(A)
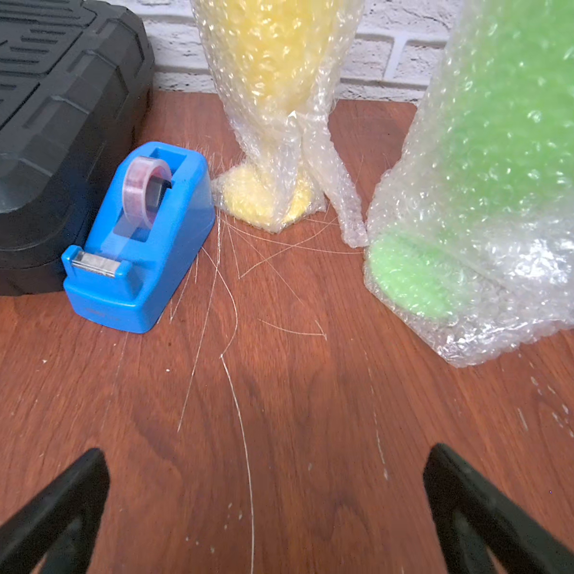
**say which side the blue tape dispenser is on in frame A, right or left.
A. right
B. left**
B

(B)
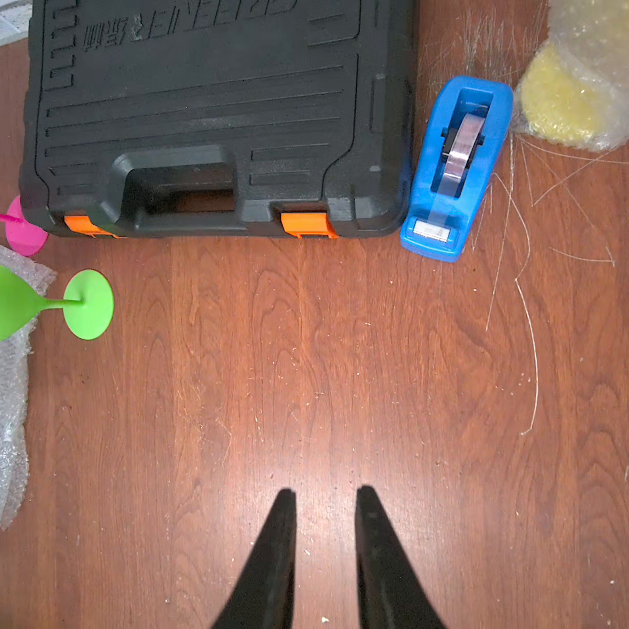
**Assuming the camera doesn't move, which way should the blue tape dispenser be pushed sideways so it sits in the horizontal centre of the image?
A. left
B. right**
A

